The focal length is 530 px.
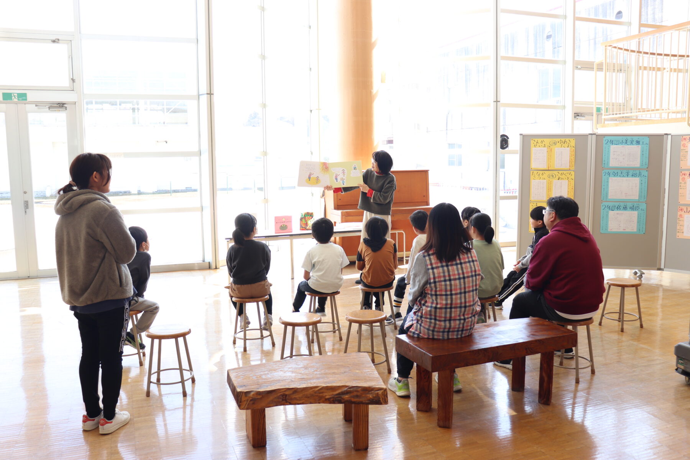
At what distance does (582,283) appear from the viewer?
3400mm

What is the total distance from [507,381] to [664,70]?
543cm

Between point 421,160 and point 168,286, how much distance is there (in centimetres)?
493

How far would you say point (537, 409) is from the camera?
310 cm

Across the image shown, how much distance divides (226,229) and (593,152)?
4.88 m

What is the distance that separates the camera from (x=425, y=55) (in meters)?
8.88

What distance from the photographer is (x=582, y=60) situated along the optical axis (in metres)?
8.44

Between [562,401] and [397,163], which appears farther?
[397,163]

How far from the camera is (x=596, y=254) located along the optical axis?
3463mm

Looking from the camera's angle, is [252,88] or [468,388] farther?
[252,88]

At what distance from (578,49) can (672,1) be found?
1512mm

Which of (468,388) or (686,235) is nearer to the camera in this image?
(468,388)

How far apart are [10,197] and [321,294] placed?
15.4 feet

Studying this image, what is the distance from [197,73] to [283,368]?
17.9 ft

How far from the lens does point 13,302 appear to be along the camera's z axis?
556cm

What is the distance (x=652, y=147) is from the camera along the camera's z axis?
6.11 meters

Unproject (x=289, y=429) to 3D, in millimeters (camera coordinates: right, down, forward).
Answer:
(-306, 1091, 2906)

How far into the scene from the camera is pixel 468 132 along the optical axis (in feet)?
28.3

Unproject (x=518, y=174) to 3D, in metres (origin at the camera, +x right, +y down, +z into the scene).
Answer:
(2.04, -0.65, 6.25)

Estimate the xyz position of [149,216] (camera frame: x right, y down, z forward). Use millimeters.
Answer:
(-2623, -177, 7109)

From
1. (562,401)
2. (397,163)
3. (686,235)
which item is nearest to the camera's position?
(562,401)

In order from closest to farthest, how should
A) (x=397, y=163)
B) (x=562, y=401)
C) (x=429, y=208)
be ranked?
(x=562, y=401)
(x=429, y=208)
(x=397, y=163)

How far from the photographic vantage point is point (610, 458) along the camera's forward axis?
2.56 metres
